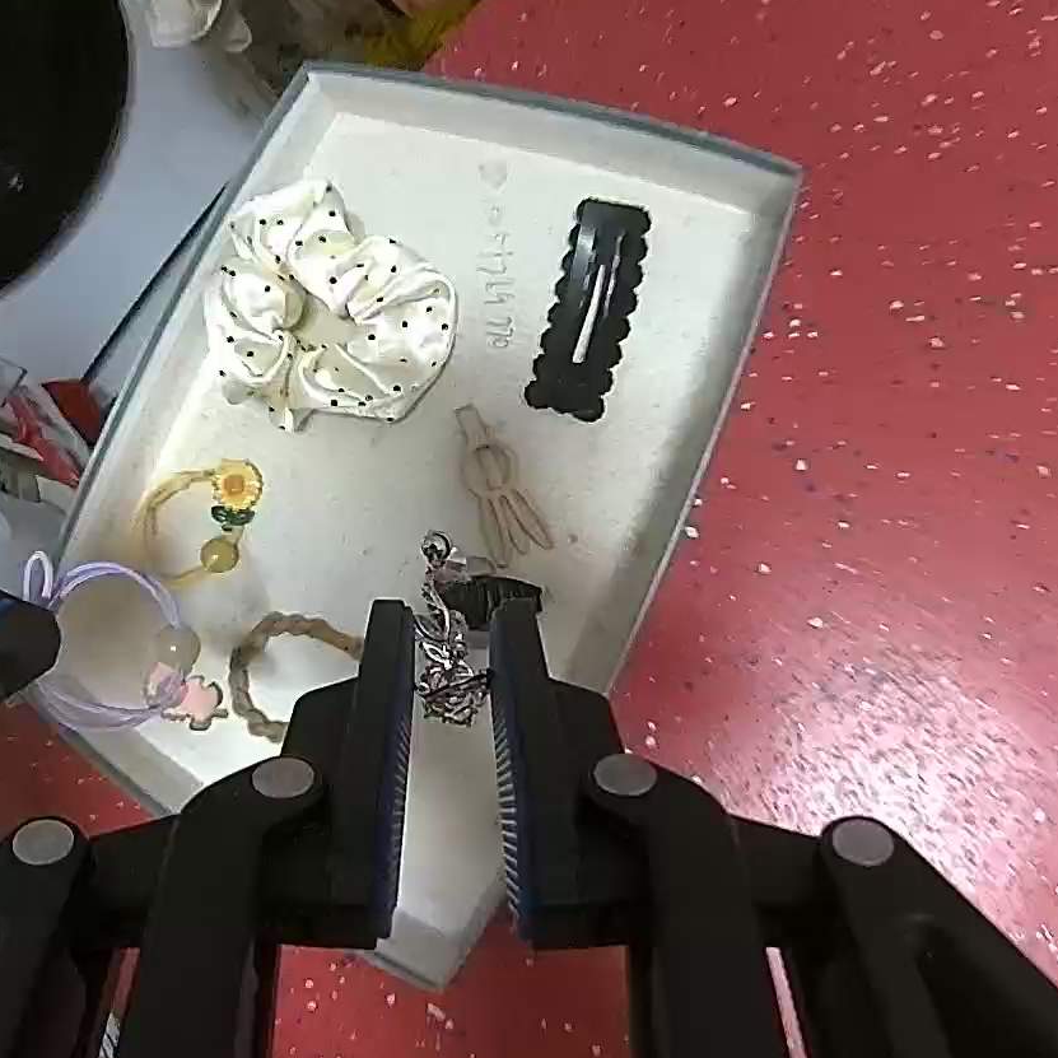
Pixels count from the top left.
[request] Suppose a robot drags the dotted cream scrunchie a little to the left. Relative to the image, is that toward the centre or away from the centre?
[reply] away from the centre
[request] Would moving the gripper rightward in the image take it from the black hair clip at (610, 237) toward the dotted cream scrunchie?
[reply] no
